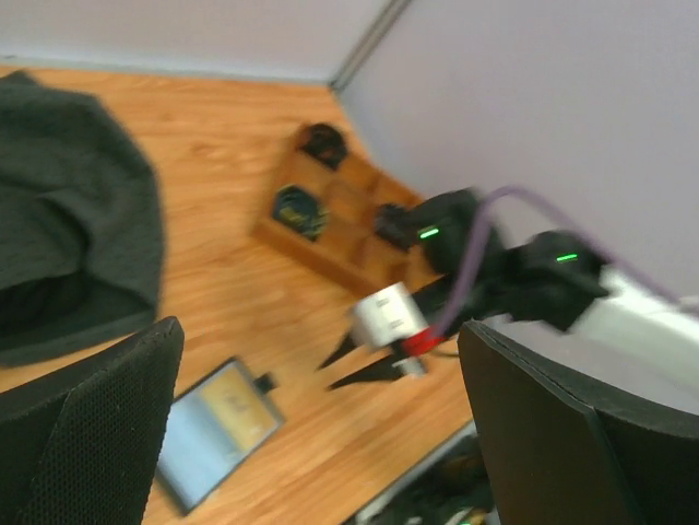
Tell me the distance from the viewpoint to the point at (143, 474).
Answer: 115 mm
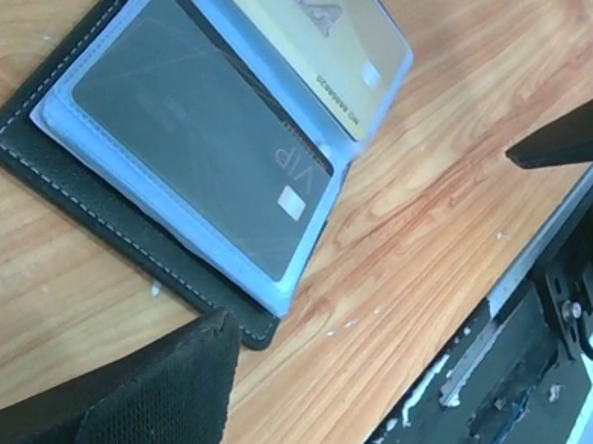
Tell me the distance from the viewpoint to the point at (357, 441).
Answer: 253 mm
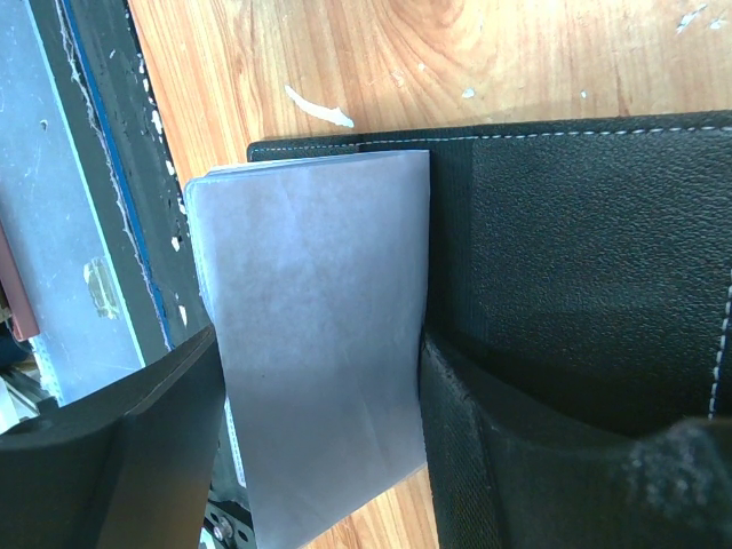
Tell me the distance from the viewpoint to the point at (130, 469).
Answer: 73 mm
